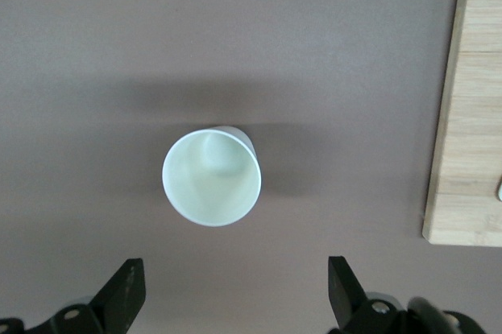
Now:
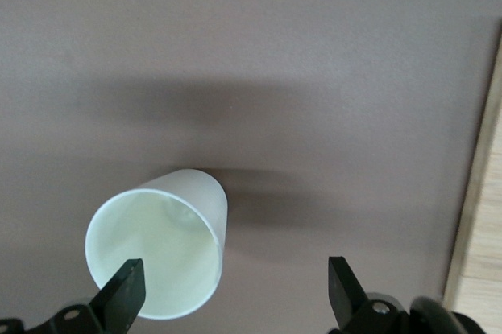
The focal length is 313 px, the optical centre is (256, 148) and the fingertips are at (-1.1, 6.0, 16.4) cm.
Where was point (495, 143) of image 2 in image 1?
[455, 88]
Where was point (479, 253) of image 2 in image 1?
[448, 174]
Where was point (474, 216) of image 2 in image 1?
[442, 146]
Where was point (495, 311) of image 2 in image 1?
[462, 218]
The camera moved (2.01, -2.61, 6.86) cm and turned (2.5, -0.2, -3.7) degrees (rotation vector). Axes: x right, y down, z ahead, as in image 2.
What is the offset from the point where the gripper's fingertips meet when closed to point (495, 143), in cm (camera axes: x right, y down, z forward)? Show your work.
Same point in image 1: (455, 88)
Lens distortion: small
With the camera's turn undone = (455, 88) rotated by (-2.5, 0.2, 3.7) degrees = (458, 115)
Parallax in x = 458 - 495 = -37 px
Pixels from centre = 458 - 256 = 202 px
Depth = (focal length * move right - pixels from centre * move ahead) / parallax = (313 * 2.01 - 202 * 6.86) / (-37) = (629.13 - 1385.72) / (-37) = -756.59 / (-37) = 20.4 cm
Right of the camera ~ 15.8 cm
Down from the camera ~ -0.3 cm
From the fingertips = (right, down, depth) - fingertips = (15.8, -0.3, 20.4) - (-1.1, 6.0, 16.4) = (16.9, -6.3, 4.0) cm
Between the fingers? no
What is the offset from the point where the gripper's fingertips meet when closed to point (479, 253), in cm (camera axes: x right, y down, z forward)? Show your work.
Same point in image 1: (448, 174)
Lens distortion: small
With the camera's turn undone = (448, 174) rotated by (-2.5, 0.2, 3.7) degrees = (448, 200)
Parallax in y = 200 - 253 = -53 px
Pixels from centre = 200 - 148 = 52 px
Depth = (focal length * move down - pixels from centre * move ahead) / parallax = (313 * (-2.61) - 52 * 6.86) / (-53) = (-816.93 - 356.72) / (-53) = -1173.65 / (-53) = 22.1 cm
Right of the camera ~ 15.9 cm
Down from the camera ~ 7.6 cm
From the fingertips = (right, down, depth) - fingertips = (15.9, 7.6, 22.1) - (-1.1, 6.0, 16.4) = (17.0, 1.6, 5.7) cm
Between the fingers? no
